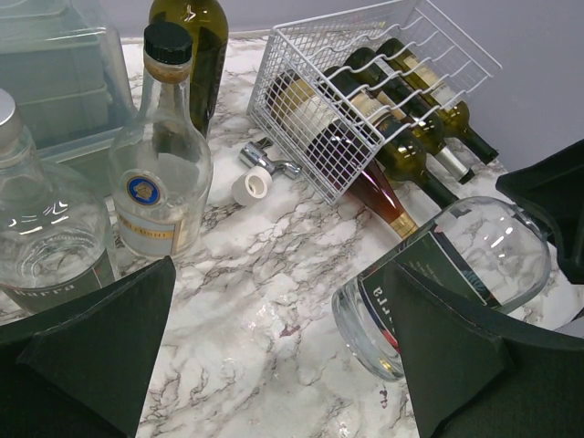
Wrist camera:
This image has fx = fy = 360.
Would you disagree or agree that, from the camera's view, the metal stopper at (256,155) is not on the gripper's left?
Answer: Disagree.
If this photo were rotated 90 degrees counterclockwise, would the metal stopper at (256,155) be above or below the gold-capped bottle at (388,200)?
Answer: Below.
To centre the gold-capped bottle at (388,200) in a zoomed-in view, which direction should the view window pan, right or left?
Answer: Right.
